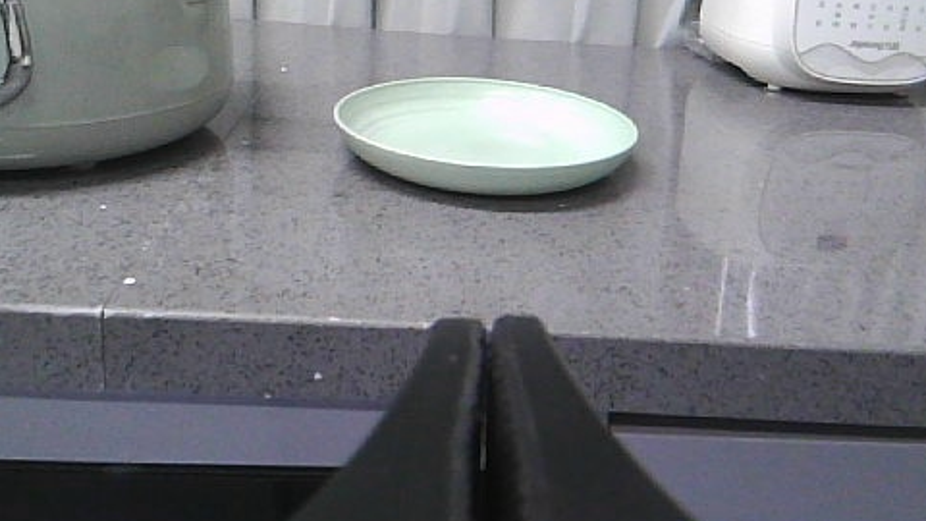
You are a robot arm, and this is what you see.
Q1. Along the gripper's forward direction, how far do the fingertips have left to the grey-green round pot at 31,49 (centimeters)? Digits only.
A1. 37.8

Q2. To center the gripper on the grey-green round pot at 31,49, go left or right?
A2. left

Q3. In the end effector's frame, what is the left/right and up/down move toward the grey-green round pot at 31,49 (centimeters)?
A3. left 23.1 and down 5.7

